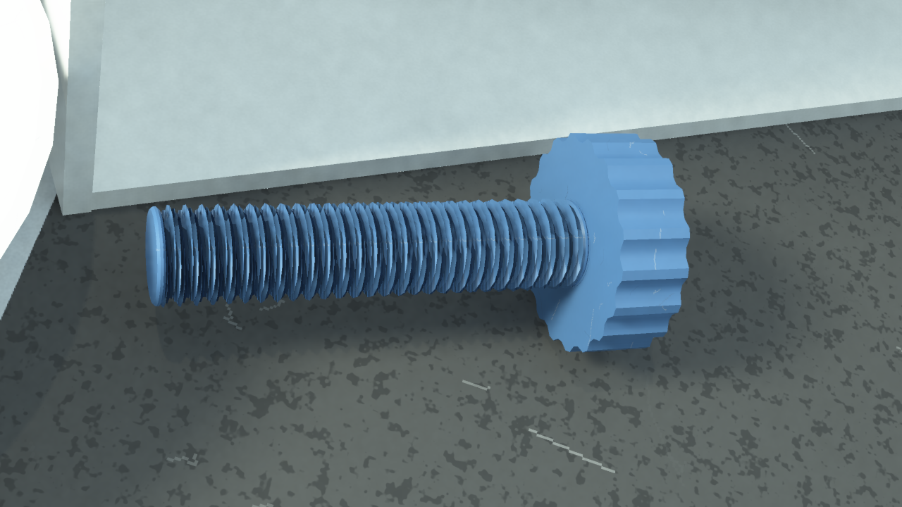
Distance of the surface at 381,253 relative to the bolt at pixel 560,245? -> 4.0cm
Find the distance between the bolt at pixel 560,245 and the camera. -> 25.2cm
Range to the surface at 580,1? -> 34.2cm
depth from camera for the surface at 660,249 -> 24.3cm
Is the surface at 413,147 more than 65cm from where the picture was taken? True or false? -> False
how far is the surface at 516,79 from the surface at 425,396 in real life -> 9.9cm
